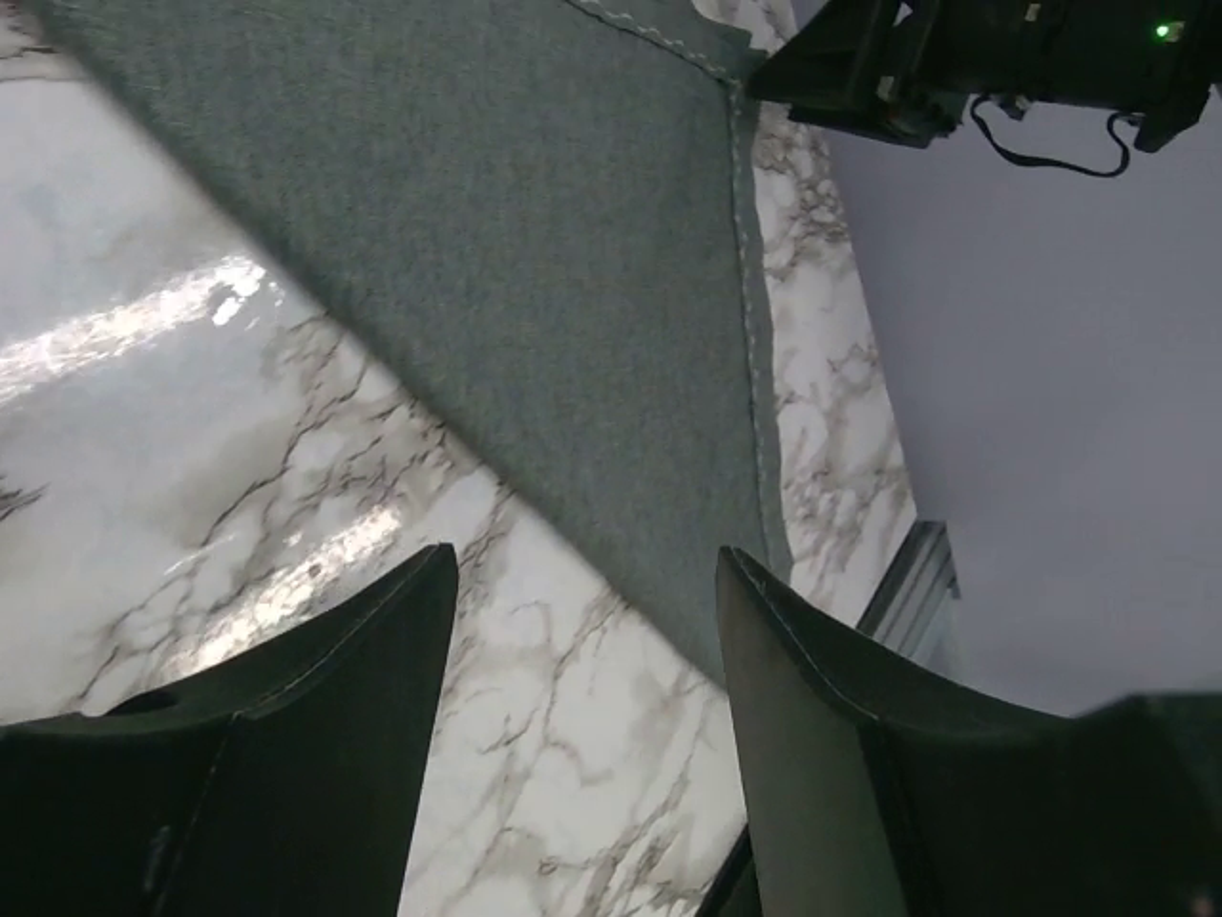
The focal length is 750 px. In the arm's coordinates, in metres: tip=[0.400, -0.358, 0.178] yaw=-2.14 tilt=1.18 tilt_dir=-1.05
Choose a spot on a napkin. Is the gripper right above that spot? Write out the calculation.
Napkin: at (514, 249)
Going straight down, the gripper lands at: (257, 550)
Gap right in the image ≈ 0.105 m
Gap up in the image ≈ 0.134 m
Image right, in the arm's axes = (cos(yaw), sin(yaw)) = (cos(-2.14), sin(-2.14)) = (-0.539, -0.842)
Image up, in the arm's axes = (-sin(yaw), cos(yaw)) = (0.842, -0.539)
Move = gap right × image right + gap up × image up = 0.105 × (-0.539, -0.842) + 0.134 × (0.842, -0.539) = (0.056, -0.161) m
Goal = tip + move = (0.400, -0.358) + (0.056, -0.161) = (0.456, -0.519) m
Distance to move = √(0.056² + (-0.161)²) = 0.170 m
Lined up (within 0.02 m)? 0.170 ≥ 0.02, so no
